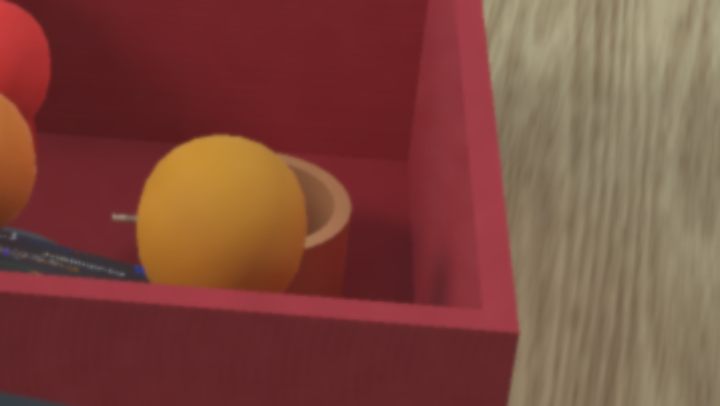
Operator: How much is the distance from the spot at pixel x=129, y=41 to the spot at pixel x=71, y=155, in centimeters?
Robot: The 3D distance between the spot at pixel x=129, y=41 and the spot at pixel x=71, y=155 comes to 7.0 centimetres.
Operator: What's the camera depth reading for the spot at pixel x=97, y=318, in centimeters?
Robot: In camera coordinates, the spot at pixel x=97, y=318 has a depth of 80.1 centimetres.
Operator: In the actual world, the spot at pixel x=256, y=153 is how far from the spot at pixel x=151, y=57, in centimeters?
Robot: The distance from the spot at pixel x=256, y=153 to the spot at pixel x=151, y=57 is 30.4 centimetres.
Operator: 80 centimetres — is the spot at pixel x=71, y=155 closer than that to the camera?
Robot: Nope.
